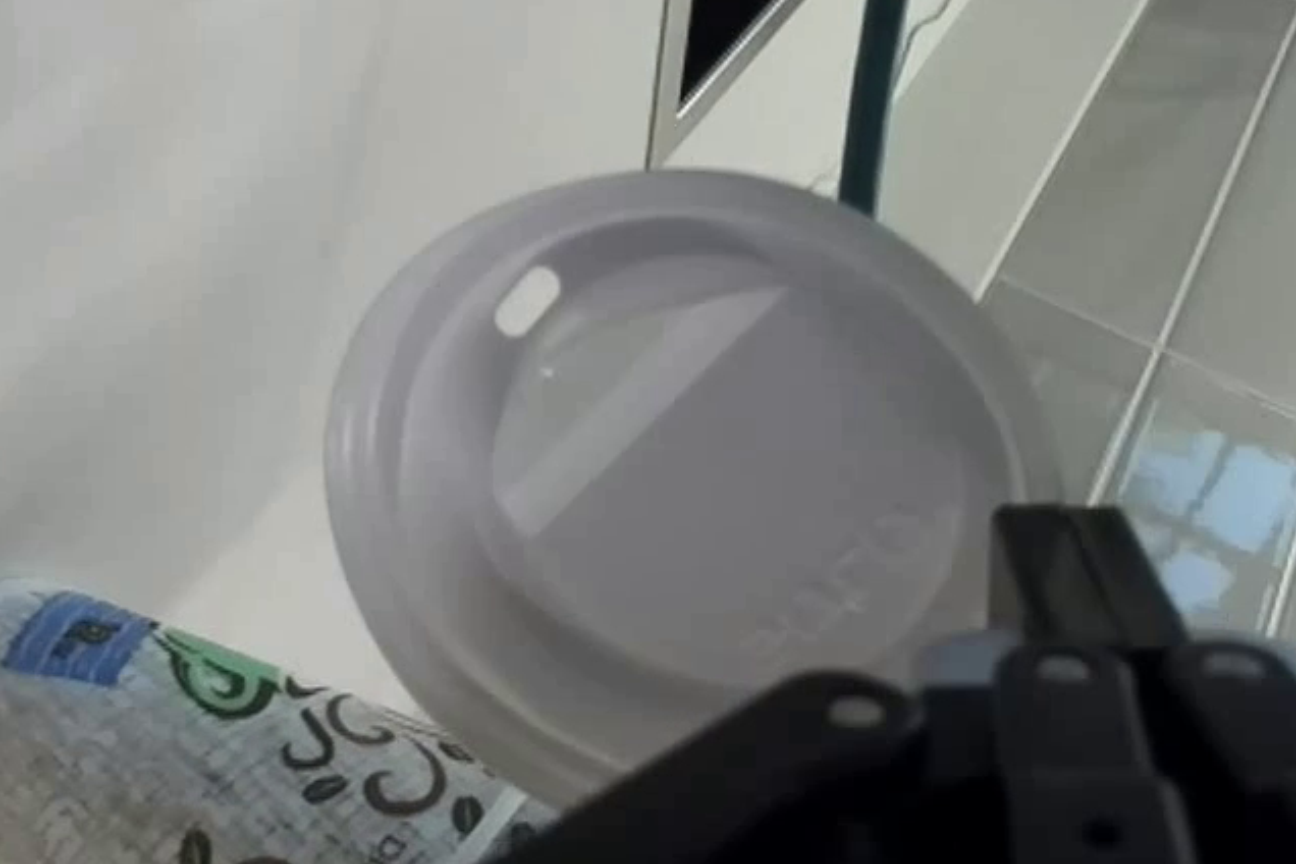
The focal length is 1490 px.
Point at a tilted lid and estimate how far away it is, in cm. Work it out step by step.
Position in the image: (697, 483)
Endpoints: (344, 576), (995, 326)
Size in pixels = √((995 − 344)² + (576 − 326)²) = 697 px
Actual size ≈ 8.8 cm
Distance from the camera = focal length × actual size / size in pixels = 1490 × 8.8 / 697 = 18.8 cm
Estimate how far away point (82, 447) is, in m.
0.29
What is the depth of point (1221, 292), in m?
0.85
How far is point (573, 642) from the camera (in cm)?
18.5
